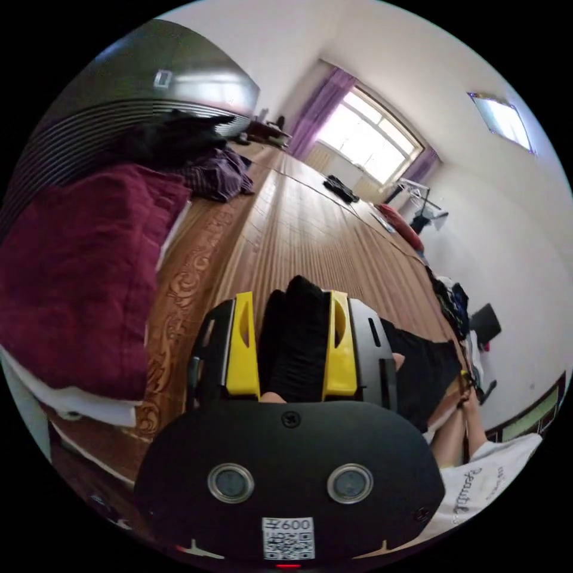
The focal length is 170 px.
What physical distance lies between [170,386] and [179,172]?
734 mm

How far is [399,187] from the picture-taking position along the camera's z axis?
4.108 metres

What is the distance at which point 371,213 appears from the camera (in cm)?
213.9

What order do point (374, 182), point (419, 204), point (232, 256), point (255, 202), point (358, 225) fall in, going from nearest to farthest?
point (232, 256) → point (255, 202) → point (358, 225) → point (419, 204) → point (374, 182)

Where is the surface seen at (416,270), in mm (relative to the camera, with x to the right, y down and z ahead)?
(1491, -254, 1611)

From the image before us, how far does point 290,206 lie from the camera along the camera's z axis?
87.9 centimetres

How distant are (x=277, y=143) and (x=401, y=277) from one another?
10.039ft

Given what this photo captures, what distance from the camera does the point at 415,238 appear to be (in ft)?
7.554

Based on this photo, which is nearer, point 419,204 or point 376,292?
point 376,292

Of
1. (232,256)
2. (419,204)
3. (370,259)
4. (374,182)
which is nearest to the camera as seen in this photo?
(232,256)

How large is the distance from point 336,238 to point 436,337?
41.91 inches

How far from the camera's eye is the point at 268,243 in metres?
0.586

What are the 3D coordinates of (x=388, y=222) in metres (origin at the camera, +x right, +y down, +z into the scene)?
(1.597, -1.114, 2.266)

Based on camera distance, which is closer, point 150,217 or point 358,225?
point 150,217

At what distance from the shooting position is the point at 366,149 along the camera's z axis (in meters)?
4.257

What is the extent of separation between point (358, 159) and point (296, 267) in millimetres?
6574

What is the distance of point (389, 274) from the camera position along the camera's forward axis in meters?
1.050

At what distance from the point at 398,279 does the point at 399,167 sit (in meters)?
6.709

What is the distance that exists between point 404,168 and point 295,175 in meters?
6.289

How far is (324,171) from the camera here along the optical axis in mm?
4955

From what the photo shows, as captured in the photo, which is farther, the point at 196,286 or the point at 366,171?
the point at 366,171

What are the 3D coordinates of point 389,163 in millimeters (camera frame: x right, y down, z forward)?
(3787, -4805, 4520)

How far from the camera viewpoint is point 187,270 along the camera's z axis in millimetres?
368
